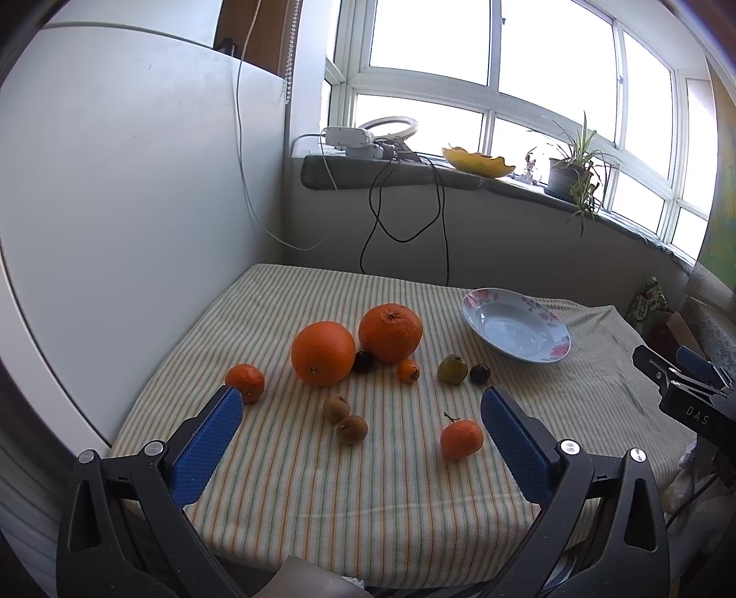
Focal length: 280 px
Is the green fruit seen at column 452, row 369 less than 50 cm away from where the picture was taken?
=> yep
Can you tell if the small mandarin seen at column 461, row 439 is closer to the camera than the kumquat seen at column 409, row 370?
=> yep
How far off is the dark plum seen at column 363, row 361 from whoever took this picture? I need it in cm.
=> approx. 30.8 cm
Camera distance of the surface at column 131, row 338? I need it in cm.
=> approx. 23.2 cm
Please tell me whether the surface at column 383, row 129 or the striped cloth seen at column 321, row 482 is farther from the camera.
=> the surface at column 383, row 129
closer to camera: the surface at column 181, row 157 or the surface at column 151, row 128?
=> the surface at column 151, row 128
